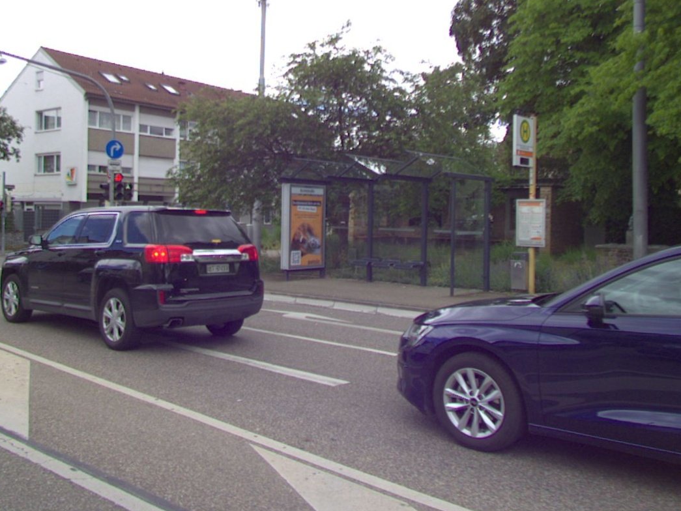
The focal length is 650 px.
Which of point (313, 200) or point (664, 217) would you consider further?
point (664, 217)

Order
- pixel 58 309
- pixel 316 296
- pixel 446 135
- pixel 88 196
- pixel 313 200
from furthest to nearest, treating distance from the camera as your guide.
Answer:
pixel 88 196 → pixel 446 135 → pixel 313 200 → pixel 316 296 → pixel 58 309

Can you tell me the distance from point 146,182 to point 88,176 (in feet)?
14.9

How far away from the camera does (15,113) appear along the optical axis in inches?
1738

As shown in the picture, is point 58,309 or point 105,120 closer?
point 58,309

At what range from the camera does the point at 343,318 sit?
11.8 metres

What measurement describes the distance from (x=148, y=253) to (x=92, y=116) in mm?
37208

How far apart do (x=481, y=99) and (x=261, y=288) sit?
46.5 feet

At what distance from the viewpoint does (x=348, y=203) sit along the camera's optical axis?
57.2 feet

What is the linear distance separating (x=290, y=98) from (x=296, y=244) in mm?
4148

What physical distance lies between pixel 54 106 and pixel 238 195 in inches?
1218

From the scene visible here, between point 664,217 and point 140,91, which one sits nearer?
point 664,217

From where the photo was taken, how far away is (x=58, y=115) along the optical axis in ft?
135

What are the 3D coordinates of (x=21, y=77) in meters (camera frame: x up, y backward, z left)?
(12.19, -43.50, 22.67)

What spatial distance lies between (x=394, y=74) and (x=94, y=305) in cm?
1133

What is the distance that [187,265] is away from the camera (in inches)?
280

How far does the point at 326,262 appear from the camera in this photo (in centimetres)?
1653

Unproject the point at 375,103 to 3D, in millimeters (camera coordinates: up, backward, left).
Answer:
(4123, -18117, -960)

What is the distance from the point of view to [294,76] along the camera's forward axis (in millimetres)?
17654

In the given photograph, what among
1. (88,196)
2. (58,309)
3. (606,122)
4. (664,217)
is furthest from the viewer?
(88,196)

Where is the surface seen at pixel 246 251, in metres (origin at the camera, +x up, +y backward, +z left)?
(0.05, -7.92, 1.17)

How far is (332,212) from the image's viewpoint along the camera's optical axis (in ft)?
52.4

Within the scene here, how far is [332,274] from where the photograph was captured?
18588mm
